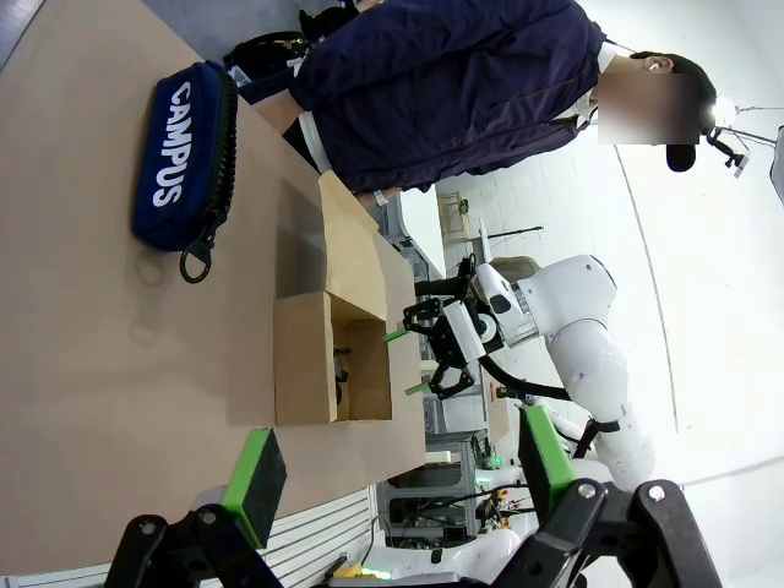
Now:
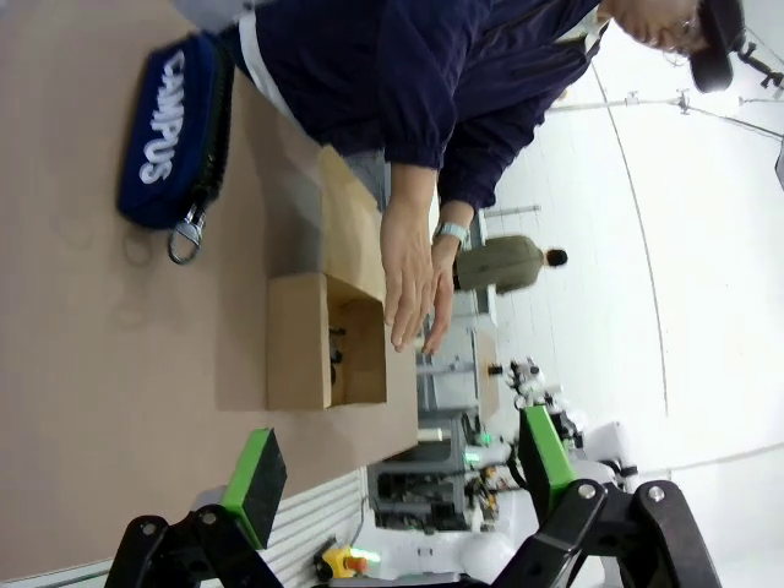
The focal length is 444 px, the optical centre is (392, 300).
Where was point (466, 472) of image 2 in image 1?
[477, 495]
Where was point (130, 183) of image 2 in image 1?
[143, 206]
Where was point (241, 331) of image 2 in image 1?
[250, 349]
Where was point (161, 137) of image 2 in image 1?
[170, 163]
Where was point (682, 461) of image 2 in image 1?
[695, 475]
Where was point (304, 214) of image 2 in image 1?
[308, 238]
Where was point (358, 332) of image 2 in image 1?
[362, 352]
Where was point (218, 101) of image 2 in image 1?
[224, 129]
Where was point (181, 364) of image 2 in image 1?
[192, 379]
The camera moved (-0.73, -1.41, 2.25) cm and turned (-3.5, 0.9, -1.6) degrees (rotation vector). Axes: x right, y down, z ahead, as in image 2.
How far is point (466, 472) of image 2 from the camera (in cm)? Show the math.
Same point in image 1: (477, 495)
Lens distortion: too large to triangulate
Depth ≈ 249.3 cm
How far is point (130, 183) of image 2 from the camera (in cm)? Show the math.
Same point in image 1: (143, 206)
Lens distortion: too large to triangulate
Depth ≈ 35.1 cm
